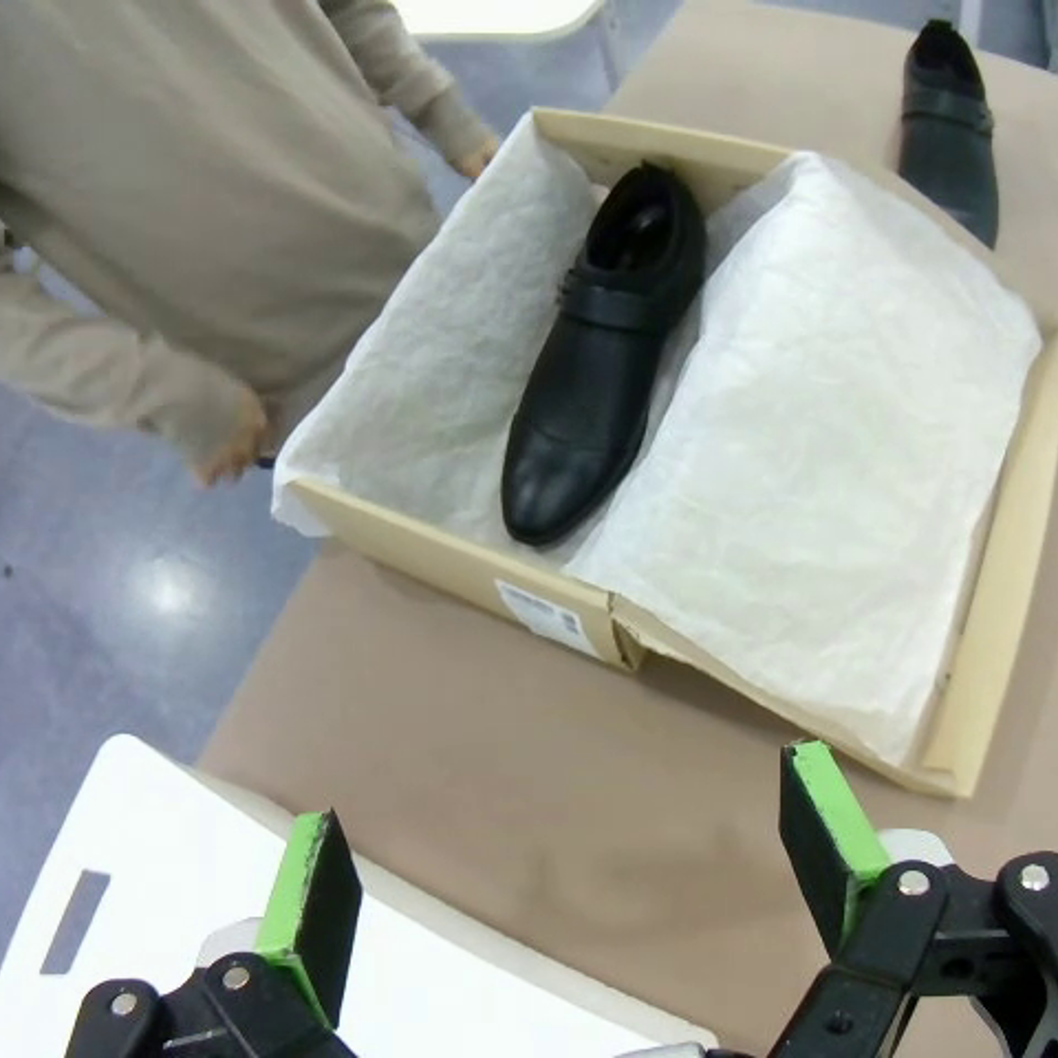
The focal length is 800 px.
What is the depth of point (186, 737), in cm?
160.8
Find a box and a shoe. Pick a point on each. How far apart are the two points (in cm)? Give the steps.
Box: pixel (589, 618), depth ~ 39.0 cm
Shoe: pixel (638, 274), depth ~ 47.8 cm
Gap across the image ~ 21.0 cm
Depth gap = 47.8 - 39.0 = 8.8 cm
Total distance = sqrt(gap across the image**2 + depth gap**2) = sqrt(21.0**2 + 8.8**2) = 22.8 cm
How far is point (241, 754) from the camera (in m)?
0.516
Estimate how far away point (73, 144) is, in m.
0.467
